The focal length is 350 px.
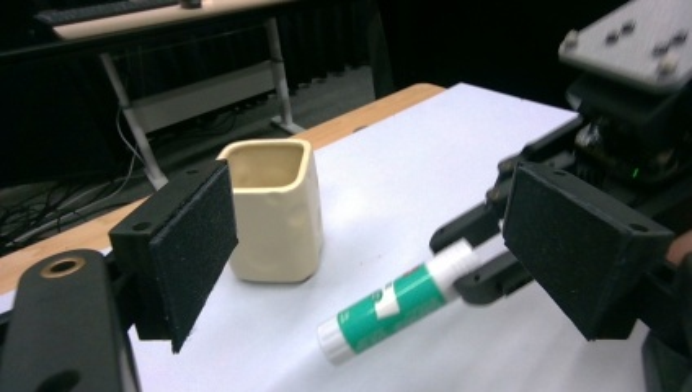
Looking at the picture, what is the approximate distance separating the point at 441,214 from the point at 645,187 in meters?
0.233

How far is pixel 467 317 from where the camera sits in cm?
28.3

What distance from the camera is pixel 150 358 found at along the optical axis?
276 mm

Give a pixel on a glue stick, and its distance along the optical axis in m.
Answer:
(403,299), 0.181 m

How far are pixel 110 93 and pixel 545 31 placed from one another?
1776 millimetres

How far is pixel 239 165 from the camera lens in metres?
0.325

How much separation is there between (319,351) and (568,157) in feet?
0.701

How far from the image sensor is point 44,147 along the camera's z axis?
1.510 metres

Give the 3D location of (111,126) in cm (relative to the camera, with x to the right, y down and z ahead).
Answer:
(-105.3, -31.1, 158.8)

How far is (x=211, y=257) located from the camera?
0.091 m

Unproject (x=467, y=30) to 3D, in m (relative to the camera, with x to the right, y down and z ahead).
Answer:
(0.494, -0.662, 1.411)

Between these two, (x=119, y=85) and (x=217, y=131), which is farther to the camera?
(x=217, y=131)

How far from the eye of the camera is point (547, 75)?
1221 mm

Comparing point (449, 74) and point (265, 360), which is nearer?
point (265, 360)

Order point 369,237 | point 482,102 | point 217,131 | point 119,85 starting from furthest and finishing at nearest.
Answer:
point 217,131 → point 119,85 → point 482,102 → point 369,237

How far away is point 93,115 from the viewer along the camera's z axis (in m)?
1.472

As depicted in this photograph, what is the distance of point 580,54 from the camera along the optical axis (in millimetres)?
150

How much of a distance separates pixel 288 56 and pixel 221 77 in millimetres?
769
